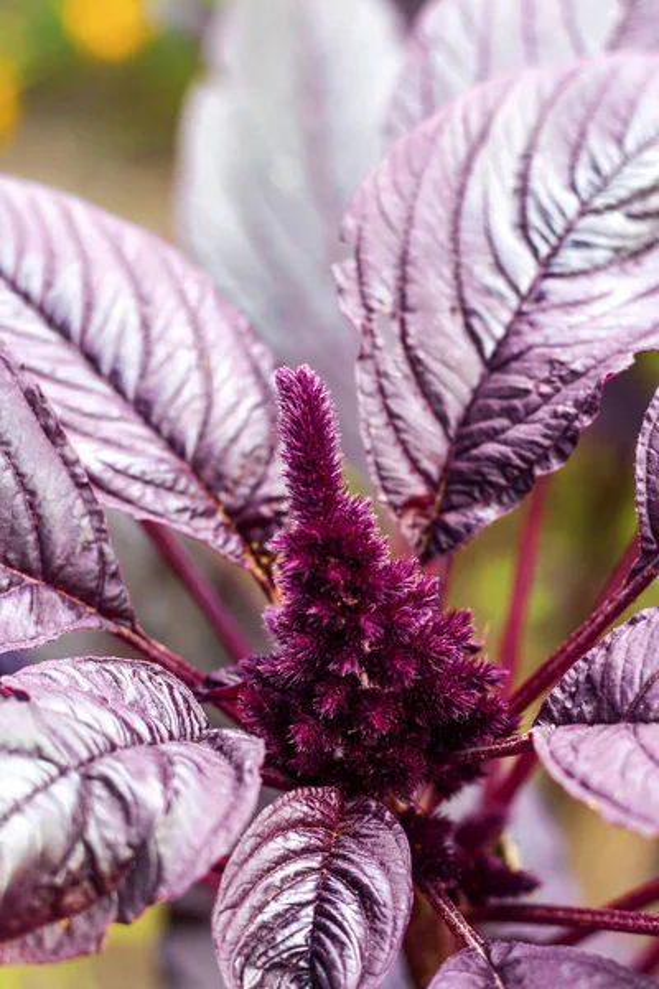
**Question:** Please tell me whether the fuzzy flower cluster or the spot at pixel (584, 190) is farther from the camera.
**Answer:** the spot at pixel (584, 190)

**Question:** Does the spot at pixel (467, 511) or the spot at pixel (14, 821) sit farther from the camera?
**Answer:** the spot at pixel (467, 511)

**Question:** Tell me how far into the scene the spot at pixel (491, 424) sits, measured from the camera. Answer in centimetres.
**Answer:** 35.1 cm

